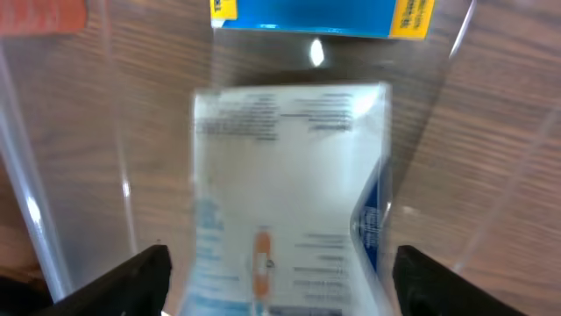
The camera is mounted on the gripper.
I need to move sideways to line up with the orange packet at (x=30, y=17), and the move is 12.2cm to the left.
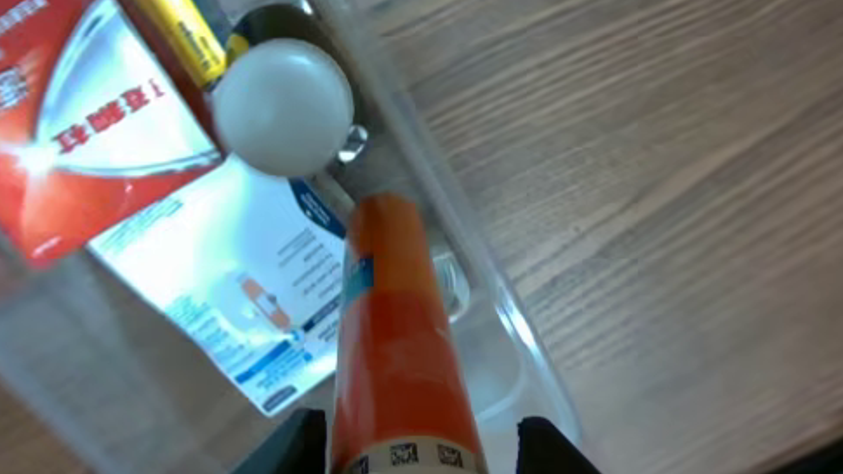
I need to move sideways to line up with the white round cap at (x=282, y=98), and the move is 2.8cm to the left.
